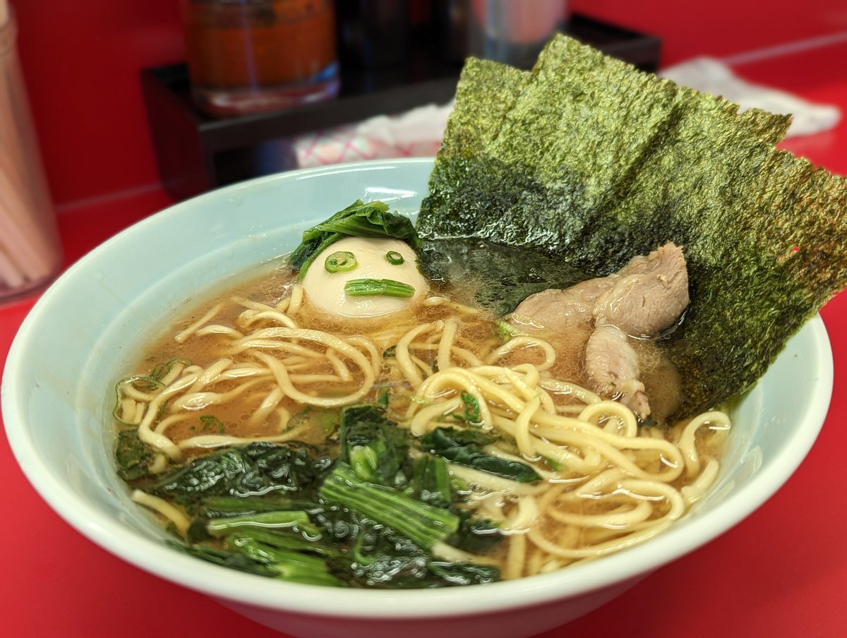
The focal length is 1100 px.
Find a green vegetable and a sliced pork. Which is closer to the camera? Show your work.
Green vegetable: at (243, 473), depth ≈ 31.7 cm
Sliced pork: at (615, 319), depth ≈ 37.3 cm
Compare the depths: 31.7 < 37.3
Answer: green vegetable
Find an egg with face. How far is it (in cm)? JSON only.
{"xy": [364, 278], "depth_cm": 38.8}
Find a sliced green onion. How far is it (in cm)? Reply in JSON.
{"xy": [377, 287], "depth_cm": 38.6}
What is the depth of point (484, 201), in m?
0.429
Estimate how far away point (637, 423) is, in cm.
33.9
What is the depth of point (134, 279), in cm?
37.3
